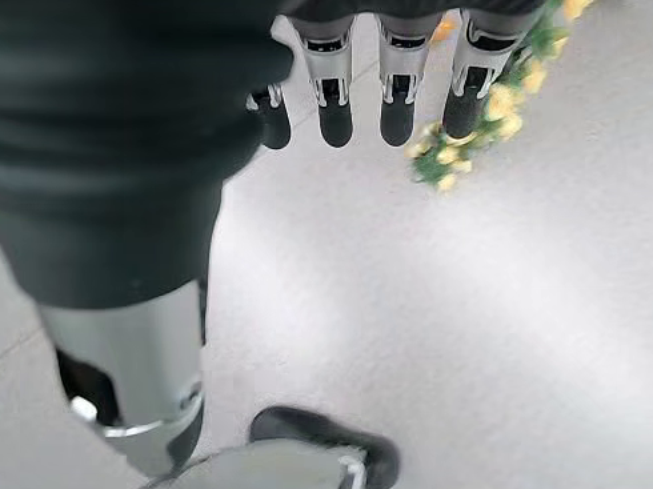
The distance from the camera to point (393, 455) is 0.51 meters.
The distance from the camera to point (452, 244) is 0.54 meters.
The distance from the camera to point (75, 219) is 0.05 meters.
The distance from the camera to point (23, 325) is 0.64 meters.
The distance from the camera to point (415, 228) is 0.55 meters.
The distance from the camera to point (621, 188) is 0.51 meters.
